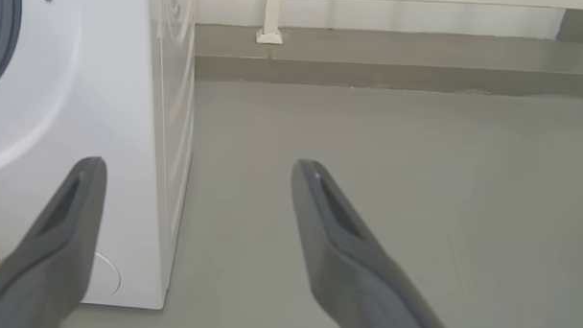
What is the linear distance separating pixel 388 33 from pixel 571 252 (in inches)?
32.99

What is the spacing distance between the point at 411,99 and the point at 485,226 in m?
0.474

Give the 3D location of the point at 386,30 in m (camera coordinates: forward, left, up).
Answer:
(1.511, -0.280, 0.409)

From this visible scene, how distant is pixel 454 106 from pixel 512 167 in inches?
10.17

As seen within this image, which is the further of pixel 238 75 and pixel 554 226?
pixel 238 75

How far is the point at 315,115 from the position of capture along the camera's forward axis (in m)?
1.165

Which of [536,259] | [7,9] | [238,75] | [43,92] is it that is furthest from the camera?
[238,75]

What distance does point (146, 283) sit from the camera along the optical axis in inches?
23.19

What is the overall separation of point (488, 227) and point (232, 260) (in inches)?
17.49

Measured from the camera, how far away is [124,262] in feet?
1.848

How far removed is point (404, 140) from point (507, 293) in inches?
16.34

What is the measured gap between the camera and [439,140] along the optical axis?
112.0 centimetres

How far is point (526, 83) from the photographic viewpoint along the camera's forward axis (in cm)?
133.4

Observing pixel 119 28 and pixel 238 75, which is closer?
pixel 119 28

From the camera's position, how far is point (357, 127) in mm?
1135

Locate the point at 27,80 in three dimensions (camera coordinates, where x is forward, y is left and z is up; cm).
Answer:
(43.5, 26.7, 8.5)

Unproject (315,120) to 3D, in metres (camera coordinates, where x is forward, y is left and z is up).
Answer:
(1.140, -0.051, 0.103)

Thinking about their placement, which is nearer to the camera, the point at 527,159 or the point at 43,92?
the point at 43,92

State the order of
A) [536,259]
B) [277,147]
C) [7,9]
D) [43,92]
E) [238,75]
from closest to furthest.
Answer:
[7,9], [43,92], [536,259], [277,147], [238,75]

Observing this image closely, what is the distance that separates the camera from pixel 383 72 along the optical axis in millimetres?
1298

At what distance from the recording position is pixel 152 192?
505 mm

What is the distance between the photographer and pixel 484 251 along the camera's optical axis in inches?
33.12

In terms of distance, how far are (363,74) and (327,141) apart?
31.3 cm
